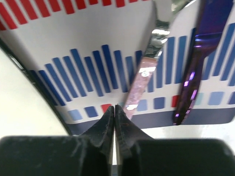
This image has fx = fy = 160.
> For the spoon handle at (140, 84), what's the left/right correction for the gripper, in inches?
right by 0.9 inches
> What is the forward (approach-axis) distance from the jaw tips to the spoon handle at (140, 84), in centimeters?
1.0 centimeters
